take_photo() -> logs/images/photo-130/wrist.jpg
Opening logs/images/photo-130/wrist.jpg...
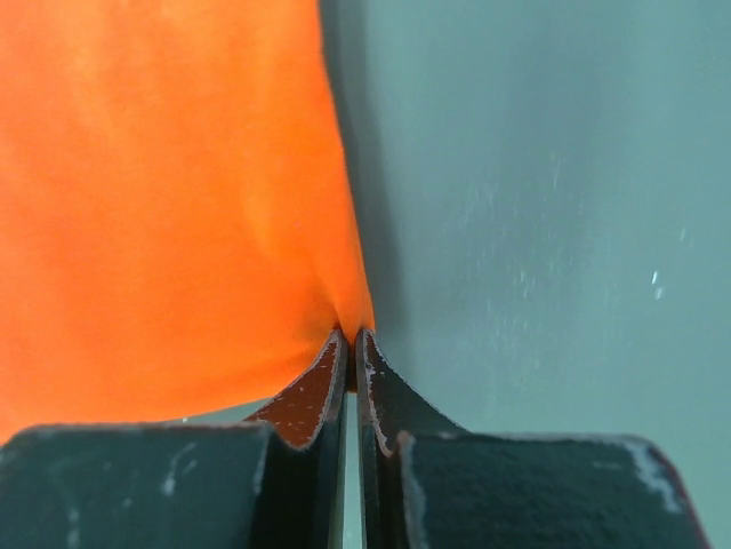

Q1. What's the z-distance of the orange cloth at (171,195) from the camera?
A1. Approximately 139 millimeters.

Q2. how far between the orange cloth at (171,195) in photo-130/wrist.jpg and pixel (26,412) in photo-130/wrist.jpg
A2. Approximately 97 millimeters.

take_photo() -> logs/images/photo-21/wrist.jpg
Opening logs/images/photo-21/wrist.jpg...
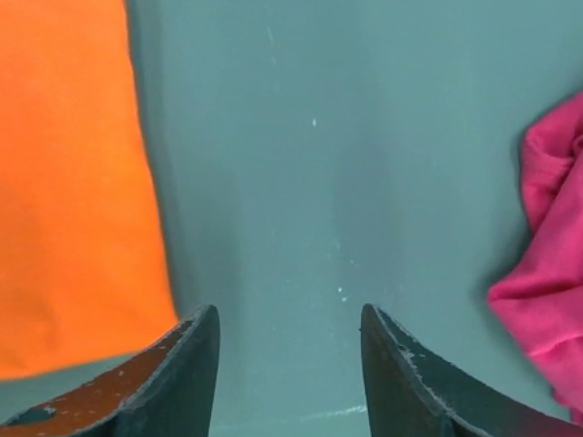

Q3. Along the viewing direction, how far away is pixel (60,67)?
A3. Approximately 233 millimeters.

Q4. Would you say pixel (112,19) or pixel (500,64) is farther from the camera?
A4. Pixel (500,64).

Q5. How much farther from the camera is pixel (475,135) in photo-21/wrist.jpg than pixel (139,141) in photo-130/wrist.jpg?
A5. 139 millimeters.

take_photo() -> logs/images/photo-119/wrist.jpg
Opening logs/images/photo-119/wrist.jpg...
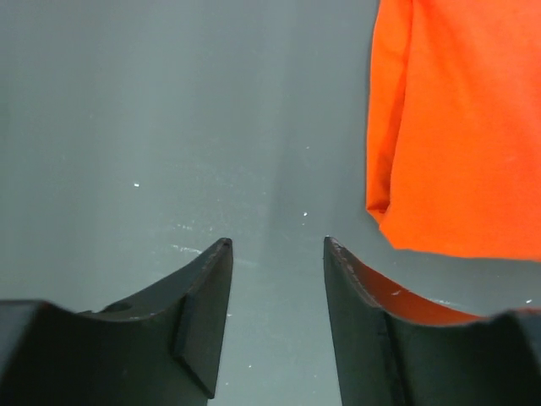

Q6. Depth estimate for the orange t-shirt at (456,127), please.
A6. Approximately 188 millimeters.

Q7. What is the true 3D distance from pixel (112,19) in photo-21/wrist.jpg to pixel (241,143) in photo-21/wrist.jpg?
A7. Approximately 77 millimeters.

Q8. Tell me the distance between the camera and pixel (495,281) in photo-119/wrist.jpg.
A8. Approximately 205 millimeters.

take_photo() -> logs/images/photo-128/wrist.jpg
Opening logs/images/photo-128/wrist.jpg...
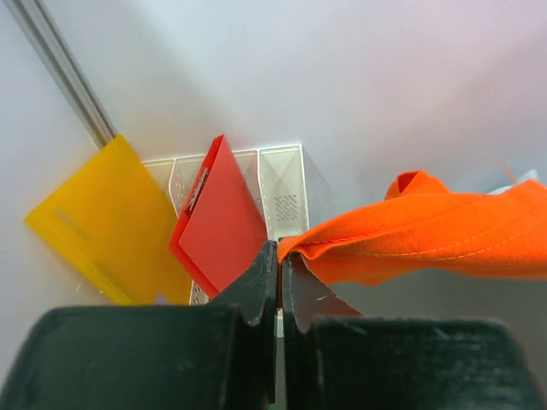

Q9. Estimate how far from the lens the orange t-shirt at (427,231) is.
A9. Approximately 144 millimeters.

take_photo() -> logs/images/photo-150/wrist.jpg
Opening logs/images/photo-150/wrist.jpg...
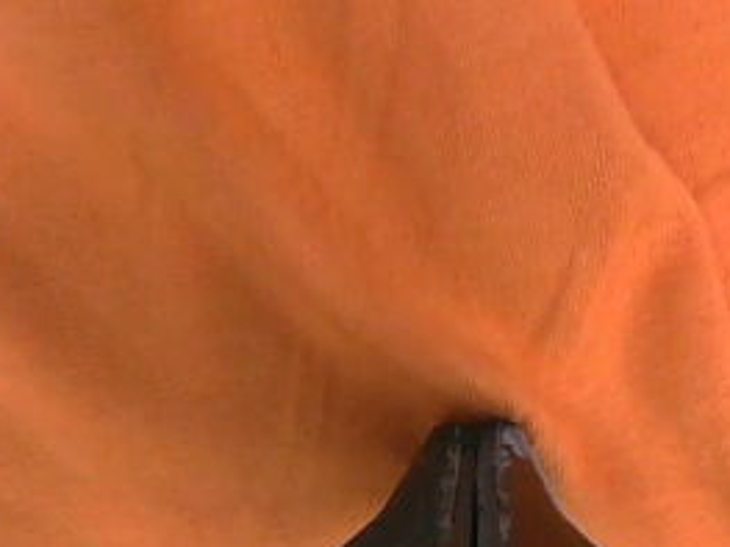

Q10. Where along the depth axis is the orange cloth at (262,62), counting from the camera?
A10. Approximately 131 millimeters.

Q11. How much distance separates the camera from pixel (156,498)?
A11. Approximately 151 millimeters.

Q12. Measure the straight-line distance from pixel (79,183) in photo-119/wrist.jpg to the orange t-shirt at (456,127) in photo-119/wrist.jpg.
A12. Approximately 271 millimeters.

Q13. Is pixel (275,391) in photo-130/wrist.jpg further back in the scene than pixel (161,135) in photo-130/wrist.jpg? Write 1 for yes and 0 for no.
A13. 1

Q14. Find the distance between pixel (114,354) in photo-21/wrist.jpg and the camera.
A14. Approximately 224 millimeters.

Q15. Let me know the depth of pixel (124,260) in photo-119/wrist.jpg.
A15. Approximately 255 millimeters.

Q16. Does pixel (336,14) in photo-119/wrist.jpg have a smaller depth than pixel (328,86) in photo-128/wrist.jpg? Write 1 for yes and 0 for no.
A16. 1

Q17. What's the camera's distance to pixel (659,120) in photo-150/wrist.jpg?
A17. Approximately 136 millimeters.

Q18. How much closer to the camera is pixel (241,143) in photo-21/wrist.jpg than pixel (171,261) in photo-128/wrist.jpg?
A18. 361 millimeters.

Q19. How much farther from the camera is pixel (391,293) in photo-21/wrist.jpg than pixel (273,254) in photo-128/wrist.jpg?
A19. 139 millimeters.

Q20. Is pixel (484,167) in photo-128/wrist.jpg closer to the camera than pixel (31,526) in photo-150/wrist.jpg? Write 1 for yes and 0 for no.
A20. 0

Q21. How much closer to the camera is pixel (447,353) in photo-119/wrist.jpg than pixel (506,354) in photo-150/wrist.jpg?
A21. 95 millimeters.

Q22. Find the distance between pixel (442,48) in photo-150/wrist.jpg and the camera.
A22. Approximately 129 millimeters.

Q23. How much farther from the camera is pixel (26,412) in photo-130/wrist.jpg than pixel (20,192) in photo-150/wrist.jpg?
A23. 21 millimeters.

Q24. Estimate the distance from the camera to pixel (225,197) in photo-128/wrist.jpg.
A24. Approximately 575 millimeters.

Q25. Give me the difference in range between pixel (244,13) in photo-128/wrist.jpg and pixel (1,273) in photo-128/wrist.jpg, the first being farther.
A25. Approximately 85 millimeters.

